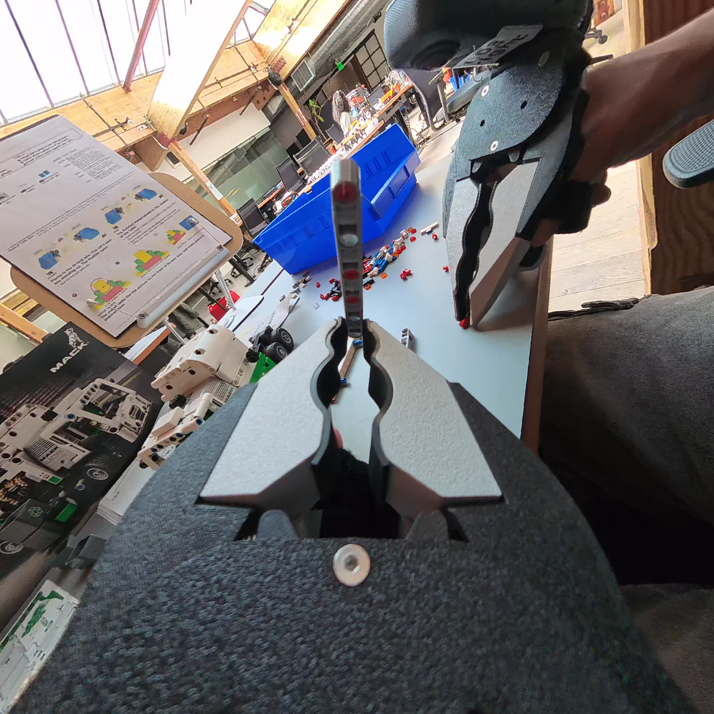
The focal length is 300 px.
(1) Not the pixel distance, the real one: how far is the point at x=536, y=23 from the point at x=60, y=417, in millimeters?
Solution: Looks like 602 millimeters.
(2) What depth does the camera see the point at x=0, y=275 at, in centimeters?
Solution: Looks like 468.7 centimeters.
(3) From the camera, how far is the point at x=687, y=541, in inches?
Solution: 10.5 inches.
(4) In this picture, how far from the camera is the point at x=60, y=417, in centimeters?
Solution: I'd estimate 40.1 centimeters.
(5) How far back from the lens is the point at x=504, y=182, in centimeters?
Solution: About 18.8 centimeters.
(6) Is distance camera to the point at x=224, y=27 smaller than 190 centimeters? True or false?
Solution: False.
